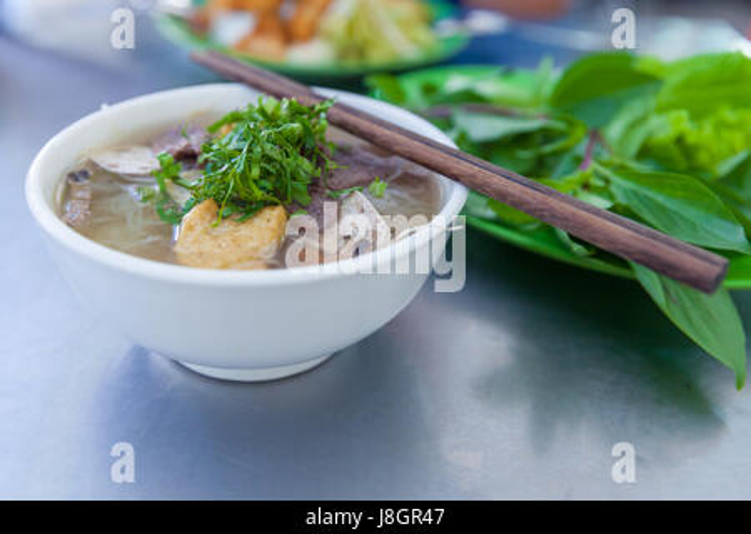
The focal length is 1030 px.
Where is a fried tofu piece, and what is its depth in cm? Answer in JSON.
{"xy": [229, 239], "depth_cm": 39.3}
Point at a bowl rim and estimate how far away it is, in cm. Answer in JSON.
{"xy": [222, 276], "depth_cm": 34.7}
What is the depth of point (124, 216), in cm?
42.5
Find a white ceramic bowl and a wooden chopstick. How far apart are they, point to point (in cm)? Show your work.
White ceramic bowl: pixel (221, 297), depth: about 34.9 cm
Wooden chopstick: pixel (498, 186), depth: about 39.6 cm
Gap across the image: about 10.7 cm
Depth gap = 39.6 - 34.9 = 4.7 cm
Total distance = sqrt(gap across the image^2 + depth gap^2) = sqrt(10.7^2 + 4.7^2) = 11.7 cm
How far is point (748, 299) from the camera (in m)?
0.49
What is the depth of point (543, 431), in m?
0.41
